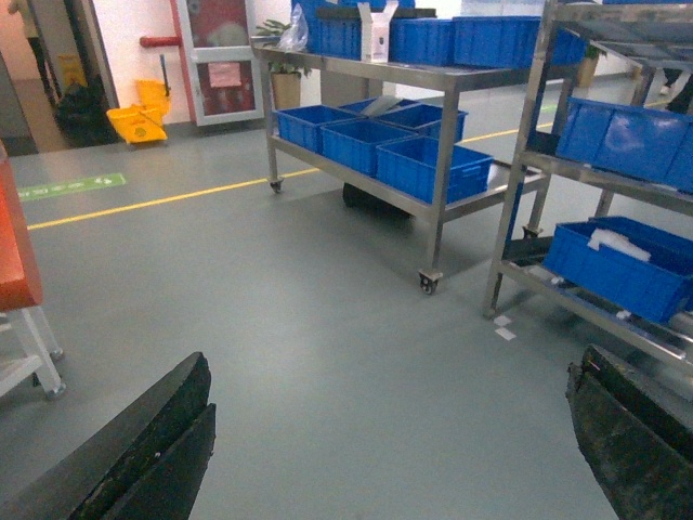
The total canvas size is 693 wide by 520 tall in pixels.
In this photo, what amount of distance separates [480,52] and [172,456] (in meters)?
1.942

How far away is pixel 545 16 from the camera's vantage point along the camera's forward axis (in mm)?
1197

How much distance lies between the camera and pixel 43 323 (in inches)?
55.59

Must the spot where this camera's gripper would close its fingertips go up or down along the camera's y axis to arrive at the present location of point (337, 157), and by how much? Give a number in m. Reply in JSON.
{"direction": "up", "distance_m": 0.606}

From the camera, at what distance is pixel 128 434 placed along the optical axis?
2.91 inches

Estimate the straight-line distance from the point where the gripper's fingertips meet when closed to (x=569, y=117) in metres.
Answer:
1.477

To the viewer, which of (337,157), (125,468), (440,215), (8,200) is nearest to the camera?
(125,468)

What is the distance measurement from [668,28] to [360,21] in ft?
4.081

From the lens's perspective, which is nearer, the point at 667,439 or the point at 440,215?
the point at 667,439

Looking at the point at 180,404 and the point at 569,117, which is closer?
the point at 180,404

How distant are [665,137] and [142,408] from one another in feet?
4.641

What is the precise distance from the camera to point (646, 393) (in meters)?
0.082

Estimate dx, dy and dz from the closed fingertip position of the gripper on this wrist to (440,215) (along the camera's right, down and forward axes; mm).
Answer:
(317, -243, 1622)

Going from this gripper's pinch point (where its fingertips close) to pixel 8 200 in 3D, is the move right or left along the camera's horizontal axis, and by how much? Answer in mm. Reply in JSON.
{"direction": "left", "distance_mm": 846}

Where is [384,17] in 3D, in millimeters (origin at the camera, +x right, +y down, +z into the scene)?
(121, -1100, 1888)

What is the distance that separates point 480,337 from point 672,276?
2.103 feet

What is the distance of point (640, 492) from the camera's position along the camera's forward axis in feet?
0.266

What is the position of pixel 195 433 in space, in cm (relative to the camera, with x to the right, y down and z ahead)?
(-3.3, 3.4, 9.0)

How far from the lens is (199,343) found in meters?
1.603

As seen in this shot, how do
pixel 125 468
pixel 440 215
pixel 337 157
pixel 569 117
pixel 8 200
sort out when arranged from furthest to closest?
pixel 337 157 → pixel 440 215 → pixel 569 117 → pixel 8 200 → pixel 125 468

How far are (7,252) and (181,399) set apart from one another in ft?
4.104

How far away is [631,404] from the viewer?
84 millimetres

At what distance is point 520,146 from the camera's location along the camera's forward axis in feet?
4.632

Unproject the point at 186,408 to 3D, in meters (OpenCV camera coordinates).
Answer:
(-0.034, 0.028, 0.088)

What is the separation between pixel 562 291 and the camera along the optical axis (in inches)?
57.80

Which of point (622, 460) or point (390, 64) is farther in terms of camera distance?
point (390, 64)
